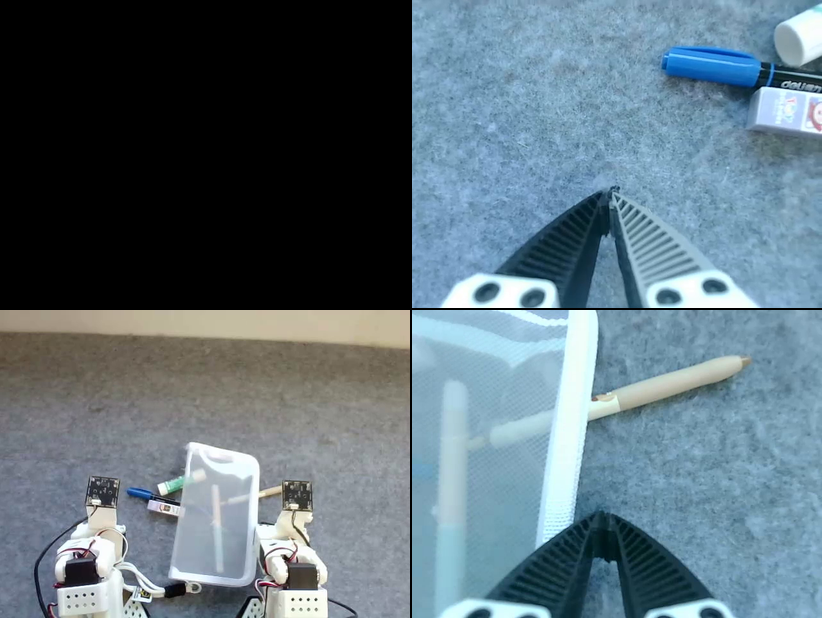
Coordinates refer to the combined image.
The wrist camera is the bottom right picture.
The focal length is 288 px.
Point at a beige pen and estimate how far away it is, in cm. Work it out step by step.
Location: (668, 383)
Opposite edges: (664, 374), (671, 396)
Span in pixels = √((671 − 664)² + (396 − 374)²) = 23 px
Real span ≈ 1.1 cm
Depth = focal length × real span / span in pixels = 288 × 1.1 / 23 = 13.8 cm
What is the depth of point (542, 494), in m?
0.13
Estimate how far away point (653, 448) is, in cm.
14.3
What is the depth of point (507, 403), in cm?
13.4
